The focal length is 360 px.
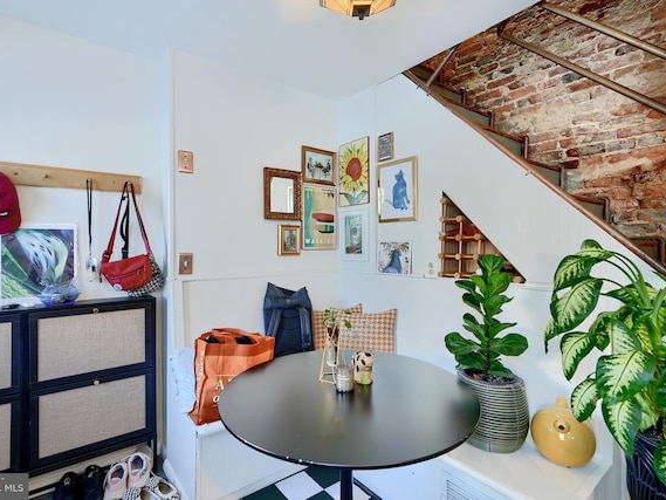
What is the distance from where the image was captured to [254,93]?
2.62 meters

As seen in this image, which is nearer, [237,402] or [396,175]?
[237,402]

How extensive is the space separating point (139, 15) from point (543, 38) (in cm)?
251

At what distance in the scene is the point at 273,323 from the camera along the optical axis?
2523mm

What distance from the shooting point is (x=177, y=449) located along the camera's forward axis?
204 cm

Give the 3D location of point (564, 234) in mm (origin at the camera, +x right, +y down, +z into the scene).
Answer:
(1130, -74, 1775)

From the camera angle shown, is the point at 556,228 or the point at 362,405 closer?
the point at 362,405

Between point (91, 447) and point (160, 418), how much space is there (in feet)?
1.48

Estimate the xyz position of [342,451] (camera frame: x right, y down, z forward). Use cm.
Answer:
(2, 55, 97)

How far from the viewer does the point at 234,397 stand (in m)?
1.30

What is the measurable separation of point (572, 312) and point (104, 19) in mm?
2642

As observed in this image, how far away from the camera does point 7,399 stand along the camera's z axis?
172 centimetres

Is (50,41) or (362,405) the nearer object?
(362,405)

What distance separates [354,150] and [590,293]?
2118 millimetres

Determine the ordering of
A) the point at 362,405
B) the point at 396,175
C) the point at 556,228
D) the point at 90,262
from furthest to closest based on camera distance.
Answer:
the point at 396,175, the point at 90,262, the point at 556,228, the point at 362,405

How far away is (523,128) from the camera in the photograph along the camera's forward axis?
245cm

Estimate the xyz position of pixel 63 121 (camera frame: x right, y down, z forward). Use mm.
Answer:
(-1608, -768, 2070)

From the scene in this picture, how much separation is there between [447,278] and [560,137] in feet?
3.69

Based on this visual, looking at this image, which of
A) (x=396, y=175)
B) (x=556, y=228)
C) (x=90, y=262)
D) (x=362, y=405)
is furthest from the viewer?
(x=396, y=175)

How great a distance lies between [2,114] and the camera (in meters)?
1.90

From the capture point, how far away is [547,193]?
184cm

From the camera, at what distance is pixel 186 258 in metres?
2.29

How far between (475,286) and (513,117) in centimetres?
140
